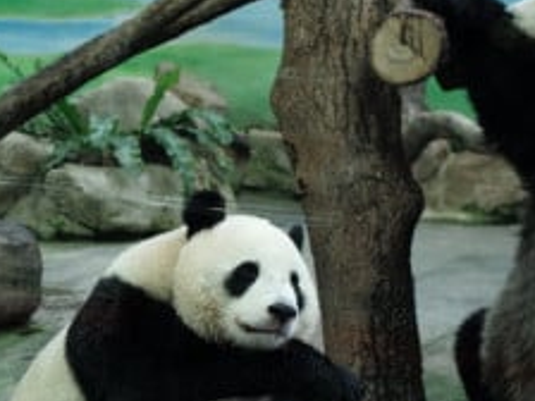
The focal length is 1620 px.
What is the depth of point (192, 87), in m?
3.139
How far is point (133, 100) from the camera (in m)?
3.145
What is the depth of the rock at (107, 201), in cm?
325.4
